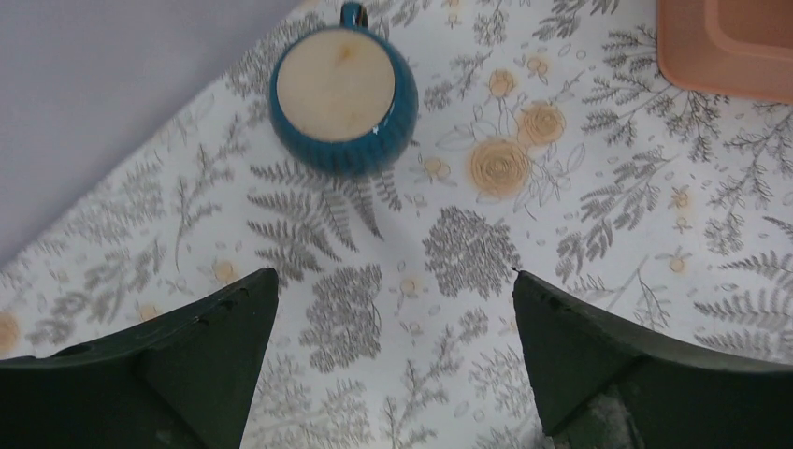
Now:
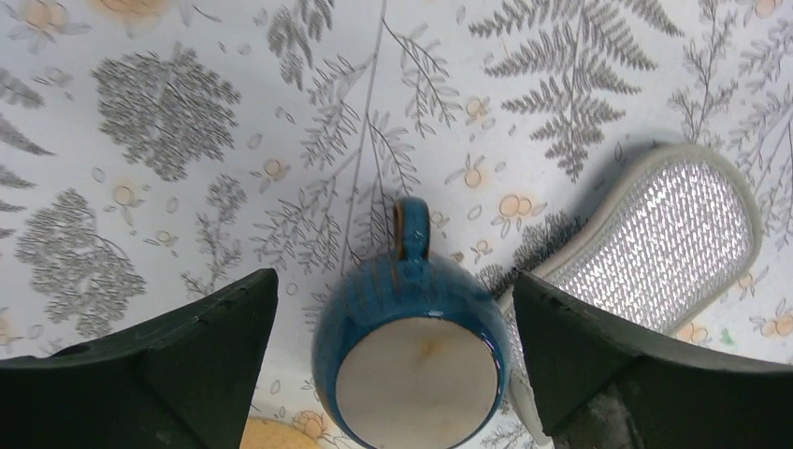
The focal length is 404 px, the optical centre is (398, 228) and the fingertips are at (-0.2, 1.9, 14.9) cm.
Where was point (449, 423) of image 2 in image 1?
out of view
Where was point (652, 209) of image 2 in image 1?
out of view
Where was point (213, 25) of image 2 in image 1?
[529, 219]
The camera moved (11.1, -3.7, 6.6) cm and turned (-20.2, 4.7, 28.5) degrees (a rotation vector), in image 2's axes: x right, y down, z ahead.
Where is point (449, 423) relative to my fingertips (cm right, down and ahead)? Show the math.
Match in image 1: out of view, so can't triangulate
Estimated depth ≈ 15.7 cm
Right of the camera = (x − centre x) × depth / focal length = (449 − 398) × 15.7 / 404 = 2.0 cm
Down from the camera = (y − centre y) × depth / focal length = (423 − 228) × 15.7 / 404 = 7.6 cm
From the fingertips = (right, down, depth) − fingertips = (2.0, 7.6, 15.7) − (-0.2, 1.9, 14.9) = (2.2, 5.7, 0.8) cm
Would the fingertips close on that exact spot? no
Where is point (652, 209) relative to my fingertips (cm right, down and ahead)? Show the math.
Match in image 1: out of view, so can't triangulate
Estimated depth ≈ 19.1 cm
Right of the camera ≈ 12.2 cm
Down from the camera ≈ -0.9 cm
From the fingertips = (right, down, depth) − fingertips = (12.2, -0.9, 19.1) − (-0.2, 1.9, 14.9) = (12.4, -2.8, 4.2) cm
Would the fingertips close on that exact spot? no
